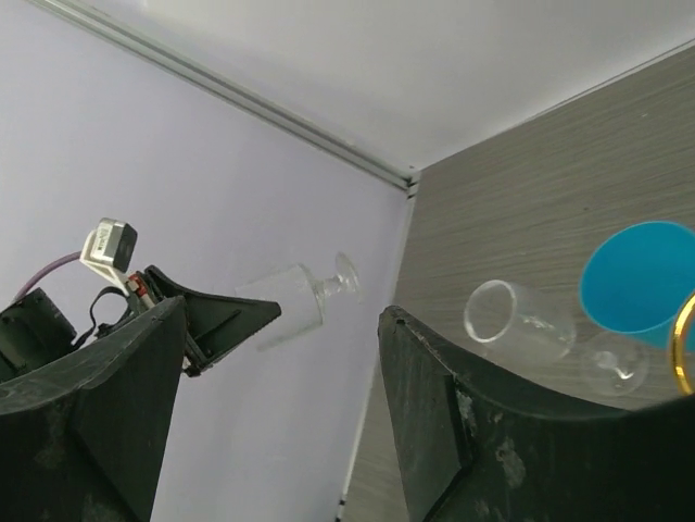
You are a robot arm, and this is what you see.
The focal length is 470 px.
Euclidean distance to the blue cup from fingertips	352 mm
